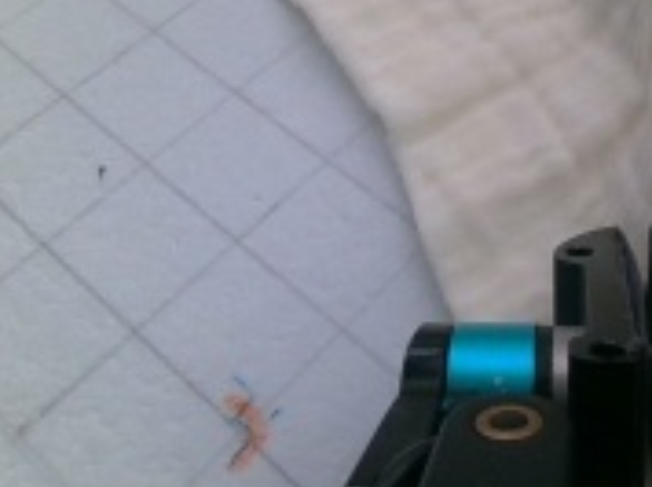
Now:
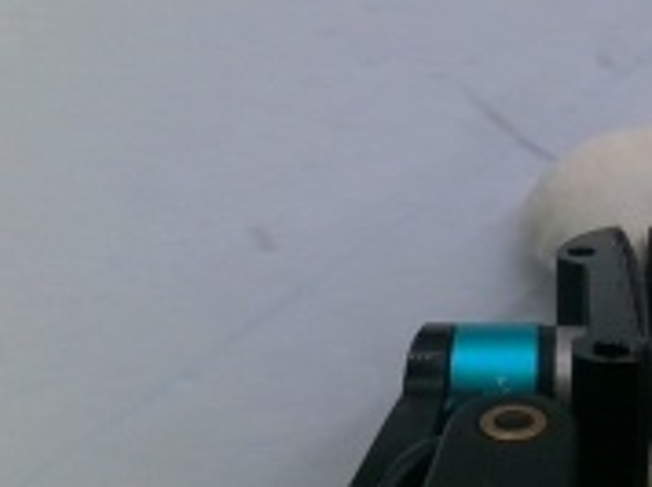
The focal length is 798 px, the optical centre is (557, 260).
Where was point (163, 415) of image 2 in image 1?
out of view
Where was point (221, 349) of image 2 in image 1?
out of view
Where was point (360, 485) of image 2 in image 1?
on the gripper
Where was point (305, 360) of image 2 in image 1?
out of view
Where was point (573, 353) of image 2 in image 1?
on the gripper
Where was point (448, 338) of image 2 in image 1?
on the gripper
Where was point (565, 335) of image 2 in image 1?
on the gripper
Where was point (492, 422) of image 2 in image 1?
on the gripper
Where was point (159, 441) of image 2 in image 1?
out of view
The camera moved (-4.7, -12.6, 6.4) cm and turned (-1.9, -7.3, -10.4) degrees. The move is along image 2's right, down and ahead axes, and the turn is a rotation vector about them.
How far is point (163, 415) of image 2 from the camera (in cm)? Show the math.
In image 1: out of view, so can't triangulate
Estimated depth ≈ 11.5 cm
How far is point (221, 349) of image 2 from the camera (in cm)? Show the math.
In image 1: out of view, so can't triangulate
Estimated depth ≈ 11.9 cm
